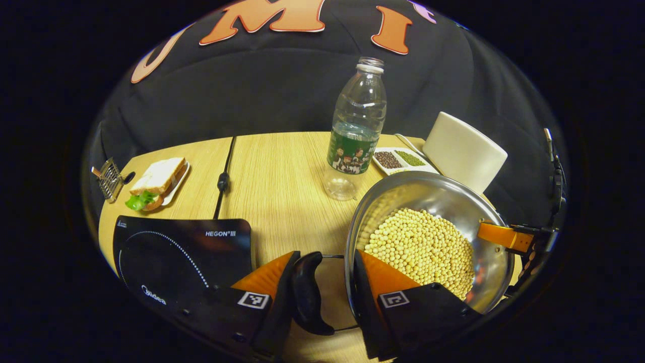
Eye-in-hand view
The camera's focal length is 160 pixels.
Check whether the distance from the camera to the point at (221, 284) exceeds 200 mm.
No.

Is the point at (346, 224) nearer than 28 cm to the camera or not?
Yes.

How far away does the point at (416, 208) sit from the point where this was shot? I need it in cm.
22.4

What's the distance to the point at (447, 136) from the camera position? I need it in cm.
29.9

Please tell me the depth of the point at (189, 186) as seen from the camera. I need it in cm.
22.5

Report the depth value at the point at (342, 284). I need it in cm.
15.2

